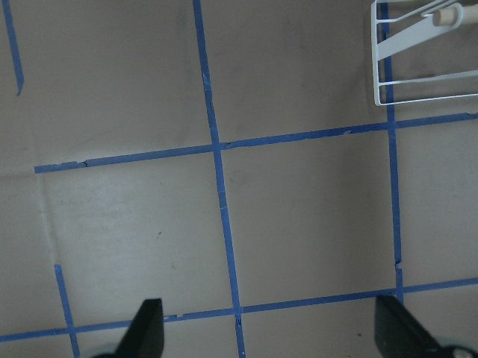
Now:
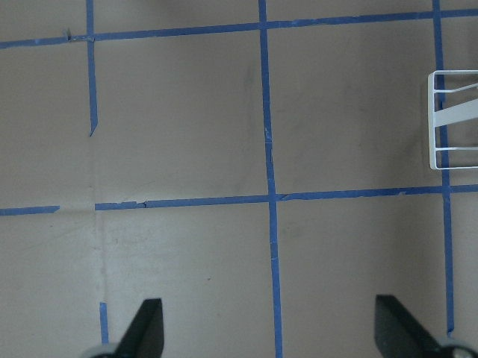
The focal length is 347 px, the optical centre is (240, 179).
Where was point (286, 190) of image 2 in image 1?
[230, 138]
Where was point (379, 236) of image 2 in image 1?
[326, 178]
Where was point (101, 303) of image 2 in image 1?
[55, 266]
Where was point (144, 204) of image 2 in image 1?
[85, 163]
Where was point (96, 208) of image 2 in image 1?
[36, 171]
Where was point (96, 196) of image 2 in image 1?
[34, 158]
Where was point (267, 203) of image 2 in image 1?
[211, 153]
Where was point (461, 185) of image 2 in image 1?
[407, 120]
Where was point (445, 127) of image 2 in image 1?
[389, 60]
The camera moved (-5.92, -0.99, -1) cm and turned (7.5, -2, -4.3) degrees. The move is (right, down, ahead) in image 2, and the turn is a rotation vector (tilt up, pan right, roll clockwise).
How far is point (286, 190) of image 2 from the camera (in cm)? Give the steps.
Same point in image 1: (230, 138)
Lens distortion: small
With the camera's turn undone = (230, 138) rotated by (-7.5, 2, 4.3) degrees = (244, 183)
Disparity in x = 244 - 286 = -42 px
Pixels from centre = 244 - 240 = 4 px
Depth = (focal length * move right - pixels from centre * move ahead) / disparity = (347 * (-5.92) - 4 * (-1)) / (-42) = (-2054.24 - (-4)) / (-42) = -2050.24 / (-42) = 48.8 cm
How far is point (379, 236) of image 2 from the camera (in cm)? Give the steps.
Same point in image 1: (326, 178)
Lens distortion: small
With the camera's turn undone = (326, 178) rotated by (-7.5, 2, 4.3) degrees = (338, 231)
Disparity in x = 338 - 379 = -41 px
Pixels from centre = 338 - 240 = 98 px
Depth = (focal length * move right - pixels from centre * move ahead) / disparity = (347 * (-5.92) - 98 * (-1)) / (-41) = (-2054.24 - (-98)) / (-41) = -1956.24 / (-41) = 47.7 cm
